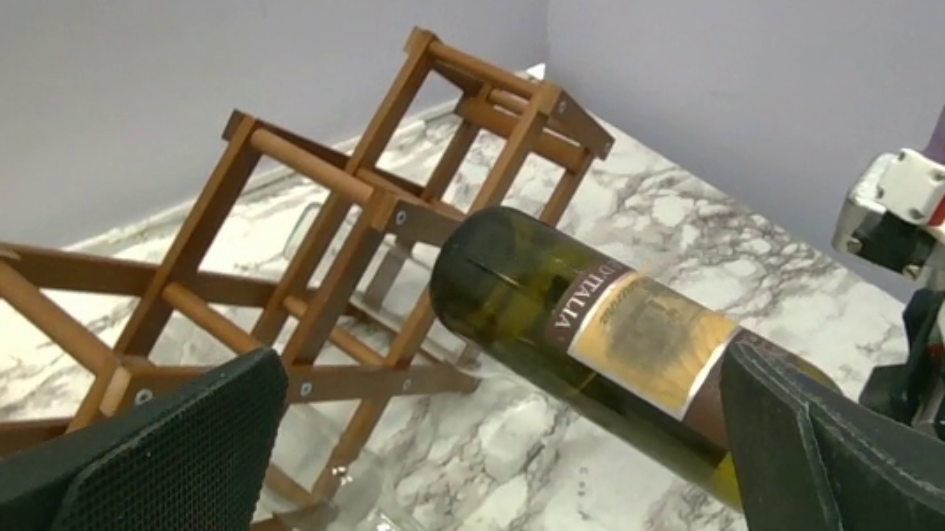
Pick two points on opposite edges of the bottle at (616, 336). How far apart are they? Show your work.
Real span ~ 6.9 cm
Edges: (573, 406), (651, 280)
Span in the image = sqrt((651 - 573)**2 + (406 - 280)**2) = 148 px
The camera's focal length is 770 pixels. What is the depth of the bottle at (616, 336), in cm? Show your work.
Distance from the camera = focal length * real span / span in the image = 770 * 6.9 / 148 = 35.9 cm
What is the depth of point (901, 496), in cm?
8.0
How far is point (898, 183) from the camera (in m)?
0.246
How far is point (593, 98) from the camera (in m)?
0.987
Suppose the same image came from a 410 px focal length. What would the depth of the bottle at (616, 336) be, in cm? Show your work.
Distance from the camera = focal length * real span / span in the image = 410 * 6.9 / 148 = 19.1 cm
